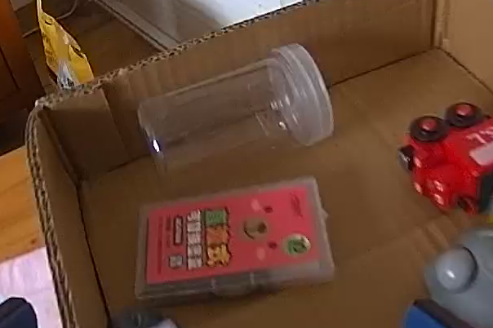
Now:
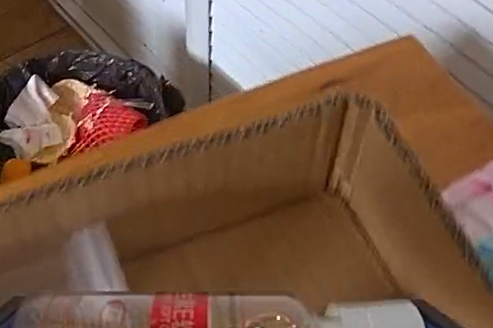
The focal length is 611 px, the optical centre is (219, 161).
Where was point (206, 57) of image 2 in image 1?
hidden
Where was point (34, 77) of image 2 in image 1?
hidden
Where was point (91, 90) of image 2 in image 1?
hidden
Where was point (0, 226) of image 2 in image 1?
[219, 47]
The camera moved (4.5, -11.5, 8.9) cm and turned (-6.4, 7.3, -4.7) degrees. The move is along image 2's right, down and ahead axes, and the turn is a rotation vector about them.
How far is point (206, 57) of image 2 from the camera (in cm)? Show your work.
Match in image 1: hidden, so can't triangulate
Depth by eye ~ 81.0 cm
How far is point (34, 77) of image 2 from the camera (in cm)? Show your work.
Match in image 1: hidden, so can't triangulate
Depth by eye ~ 74.0 cm
